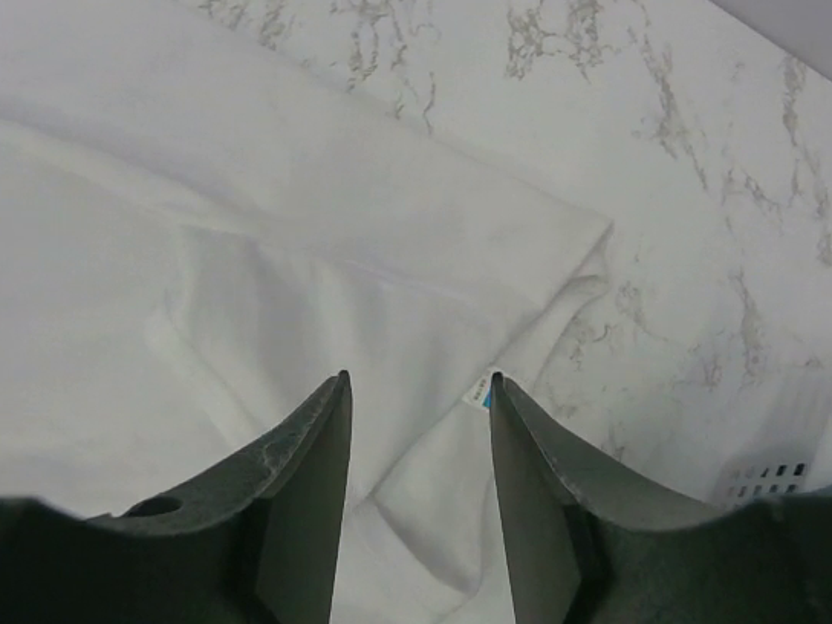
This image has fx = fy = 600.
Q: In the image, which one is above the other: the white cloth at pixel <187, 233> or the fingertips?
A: the white cloth at pixel <187, 233>
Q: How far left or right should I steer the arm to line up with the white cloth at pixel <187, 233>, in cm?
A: left: 12cm
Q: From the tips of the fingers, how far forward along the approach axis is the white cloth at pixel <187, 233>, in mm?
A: 147mm
